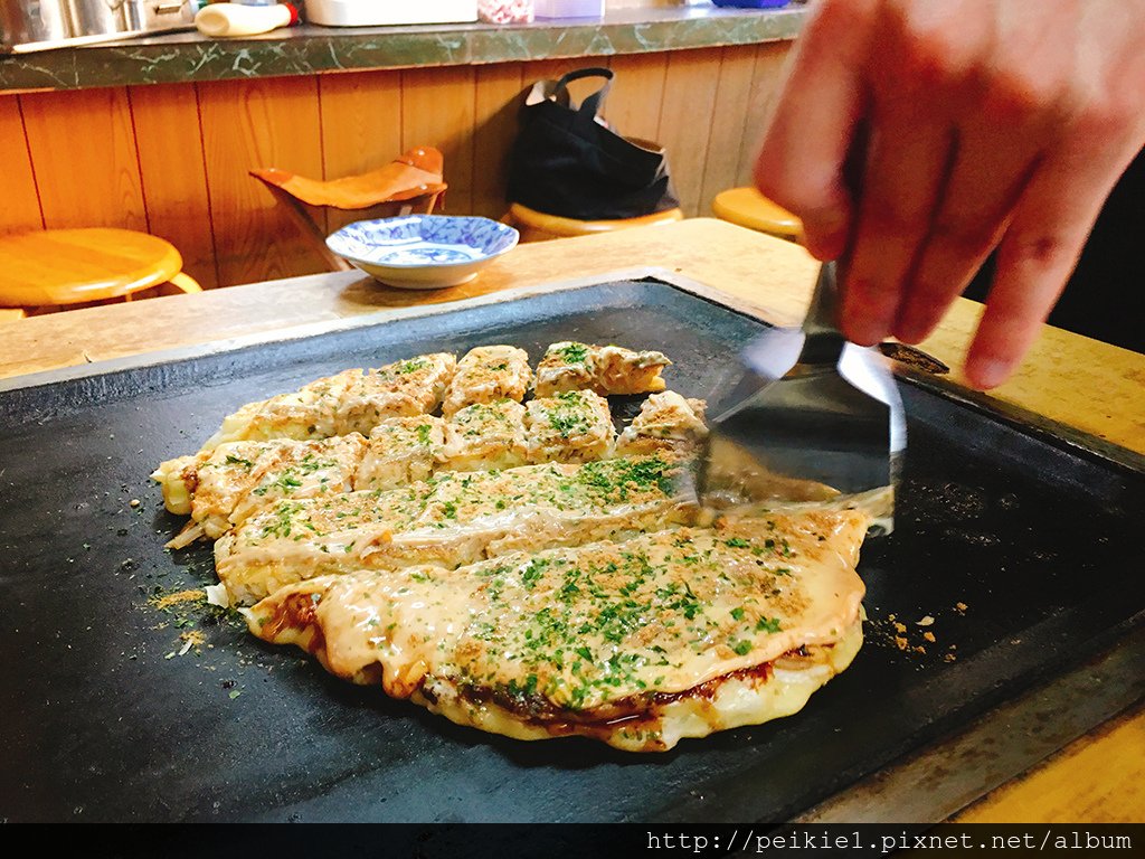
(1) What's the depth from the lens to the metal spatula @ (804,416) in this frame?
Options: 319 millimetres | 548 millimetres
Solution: 548 millimetres
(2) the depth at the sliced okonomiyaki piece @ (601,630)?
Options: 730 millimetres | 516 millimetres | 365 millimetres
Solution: 516 millimetres
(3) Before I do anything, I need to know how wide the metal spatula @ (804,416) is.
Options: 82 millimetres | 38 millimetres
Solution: 82 millimetres
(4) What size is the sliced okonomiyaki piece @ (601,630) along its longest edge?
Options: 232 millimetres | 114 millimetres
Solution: 232 millimetres
